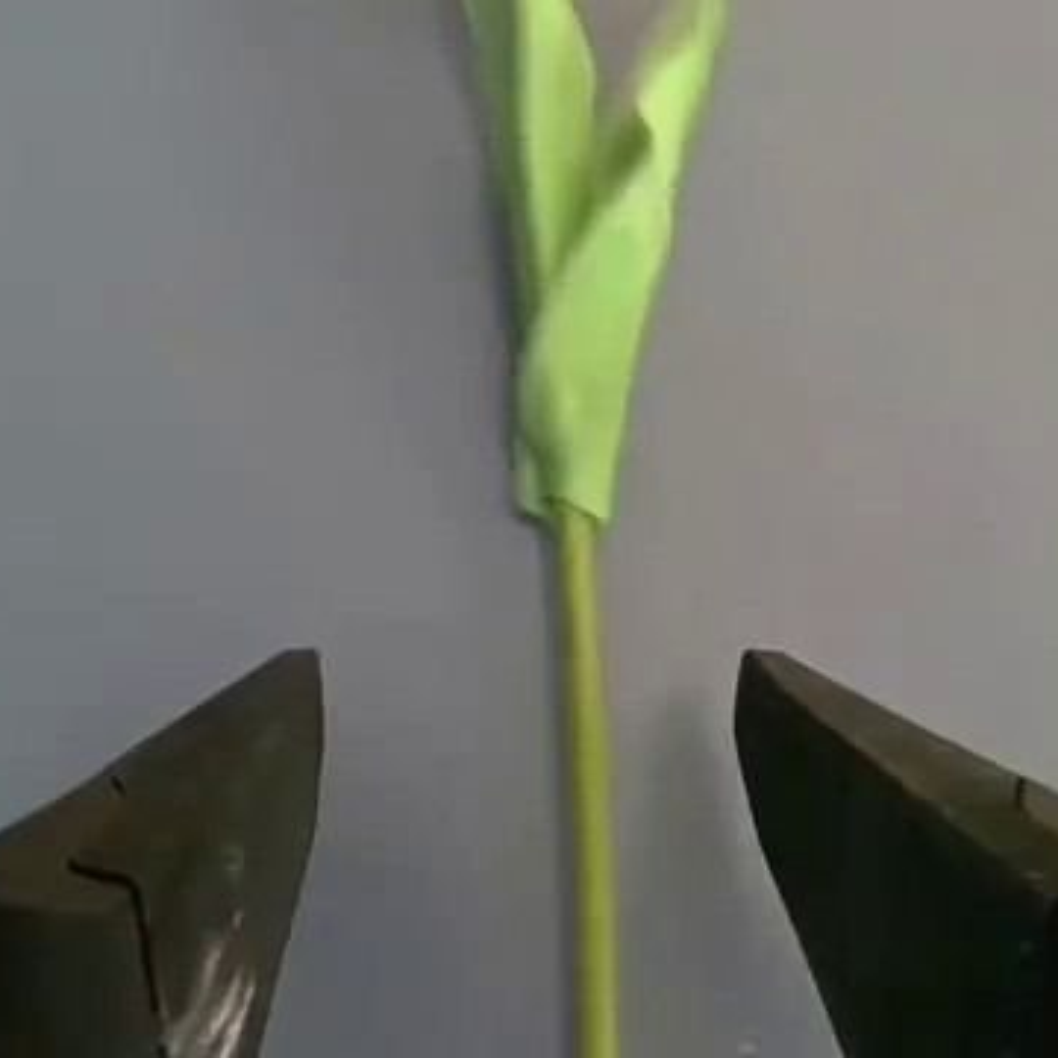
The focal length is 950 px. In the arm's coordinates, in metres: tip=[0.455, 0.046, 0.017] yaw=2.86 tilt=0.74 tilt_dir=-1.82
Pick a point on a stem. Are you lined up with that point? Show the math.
Stem: at (580, 768)
Spot straight below the gripper: (531, 716)
Error right in the image ≈ 0.006 m
Error up in the image ≈ -0.007 m
Image right, in the arm's axes = (cos(yaw), sin(yaw)) = (cos(2.86), sin(2.86)) = (-0.961, 0.278)
Image up, in the arm's axes = (-sin(yaw), cos(yaw)) = (-0.278, -0.961)
Move = error right * image right + error up * image up = 0.006 * (-0.961, 0.278) + (-0.007) * (-0.278, -0.961) = (-0.004, 0.008) m
New position = tip + move = (0.455, 0.046) + (-0.004, 0.008) = (0.451, 0.054) m
Length of the move = sqrt((-0.004)^2 + 0.008^2) = 0.009 m
Lined up (within 0.02 m)? 0.009 < 0.02, so yes
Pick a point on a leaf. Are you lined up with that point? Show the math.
Leaf: at (589, 236)
Spot straight below the gripper: (531, 716)
Error right in the image ≈ 0.010 m
Error up in the image ≈ 0.064 m
Image right, in the arm's axes = (cos(yaw), sin(yaw)) = (cos(2.86), sin(2.86)) = (-0.961, 0.278)
Image up, in the arm's axes = (-sin(yaw), cos(yaw)) = (-0.278, -0.961)
Move = error right * image right + error up * image up = 0.010 * (-0.961, 0.278) + 0.064 * (-0.278, -0.961) = (-0.027, -0.059) m
New position = tip + move = (0.455, 0.046) + (-0.027, -0.059) = (0.428, -0.013) m
Length of the move = sqrt((-0.027)^2 + (-0.059)^2) = 0.065 m
Lined up (within 0.02 m)? 0.065 >= 0.02, so no
